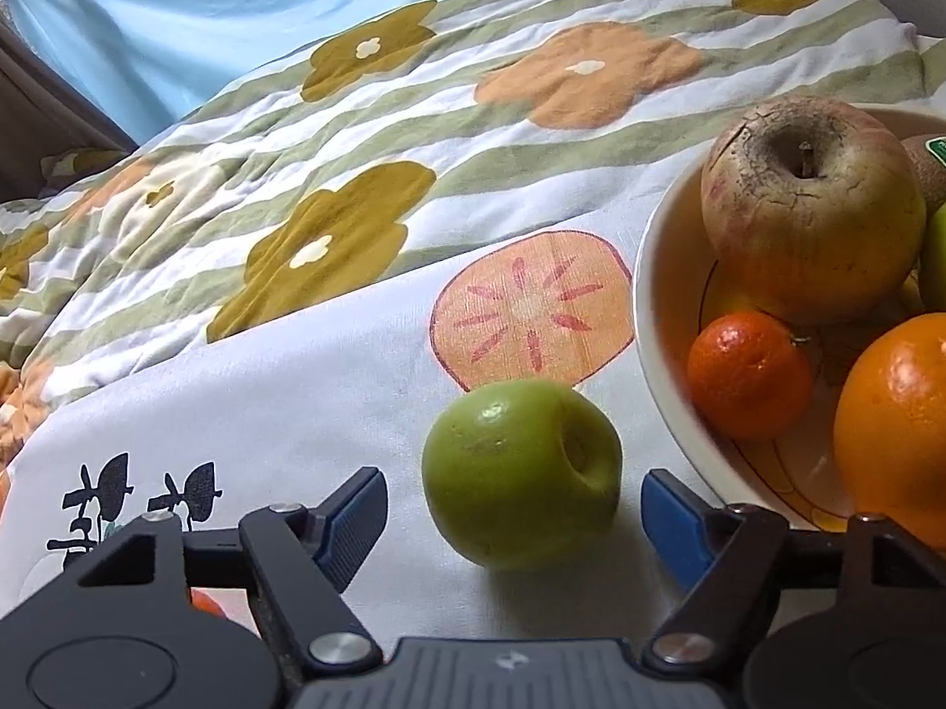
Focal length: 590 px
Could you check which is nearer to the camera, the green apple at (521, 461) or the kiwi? green apple
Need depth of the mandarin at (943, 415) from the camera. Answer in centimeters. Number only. 10.1
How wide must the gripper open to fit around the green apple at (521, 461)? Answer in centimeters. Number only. 5.2
